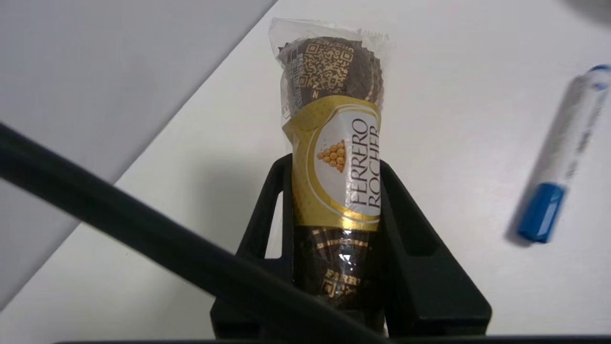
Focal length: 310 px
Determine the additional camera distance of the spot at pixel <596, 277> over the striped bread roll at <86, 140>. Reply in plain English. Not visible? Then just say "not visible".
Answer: not visible
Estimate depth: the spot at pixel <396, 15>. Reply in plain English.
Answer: The estimated depth of the spot at pixel <396, 15> from the camera is 10.6 inches.
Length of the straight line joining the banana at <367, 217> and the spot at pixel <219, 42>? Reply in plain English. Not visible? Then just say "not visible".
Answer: not visible
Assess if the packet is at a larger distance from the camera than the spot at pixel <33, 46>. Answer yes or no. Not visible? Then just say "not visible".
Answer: no
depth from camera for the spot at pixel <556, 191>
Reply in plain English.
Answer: From where the picture was taken, the spot at pixel <556, 191> is about 7.8 inches away.
